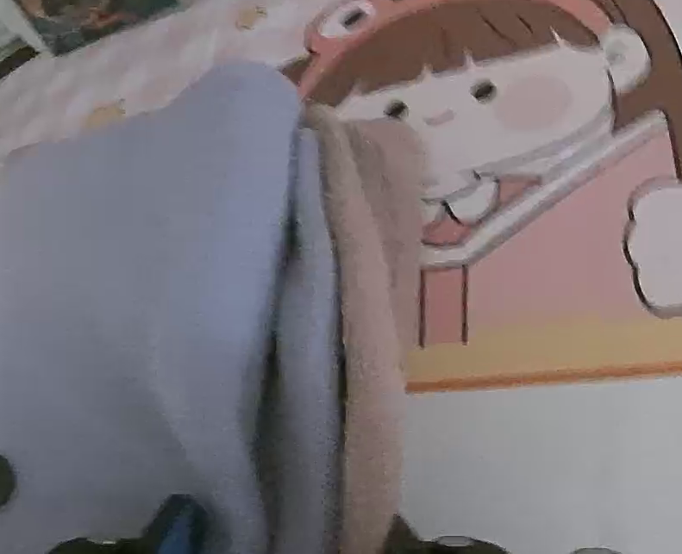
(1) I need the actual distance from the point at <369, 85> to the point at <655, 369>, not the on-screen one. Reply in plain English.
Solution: Straight-line distance, the point at <369, 85> to the point at <655, 369>: 16.8 cm.
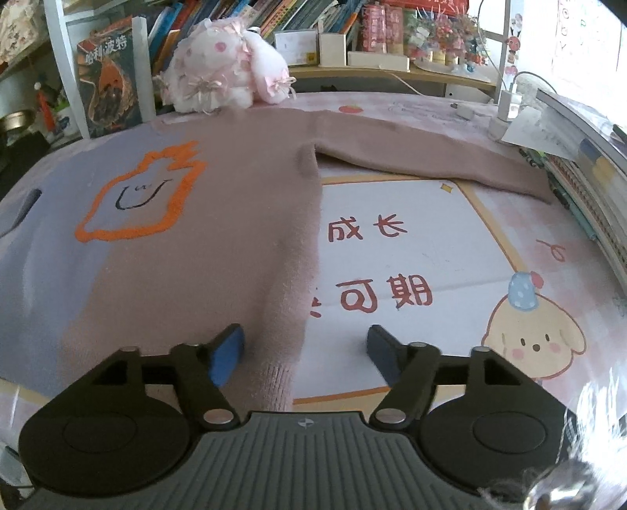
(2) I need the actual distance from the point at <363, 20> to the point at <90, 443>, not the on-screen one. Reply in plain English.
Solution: Straight-line distance, the point at <363, 20> to the point at <90, 443>: 65.4 cm.
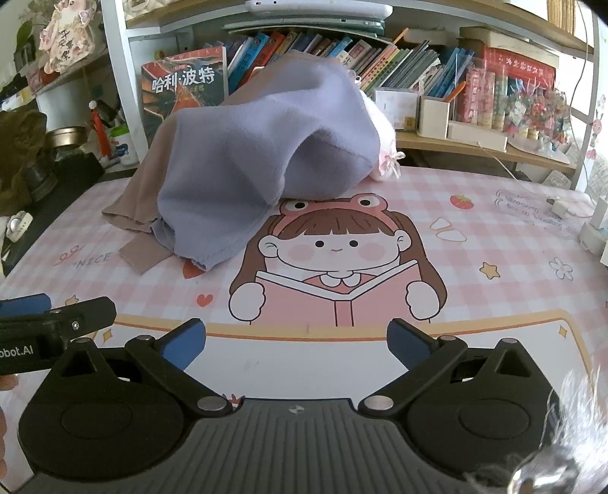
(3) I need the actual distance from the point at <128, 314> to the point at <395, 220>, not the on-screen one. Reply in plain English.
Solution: Straight-line distance, the point at <128, 314> to the point at <395, 220>: 31.5 cm.
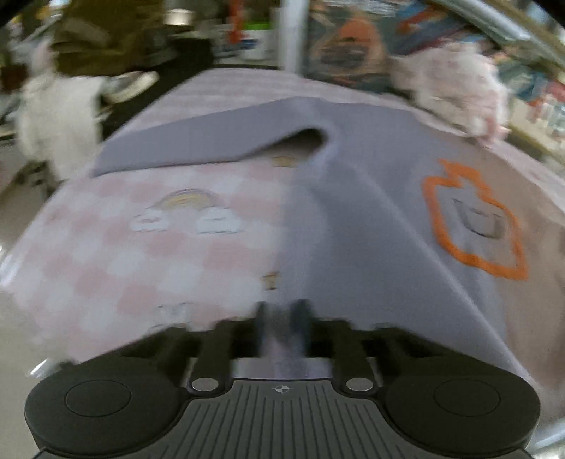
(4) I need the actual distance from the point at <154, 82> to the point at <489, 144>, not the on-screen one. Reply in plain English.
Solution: Straight-line distance, the point at <154, 82> to the point at <489, 144>: 62.6 cm.
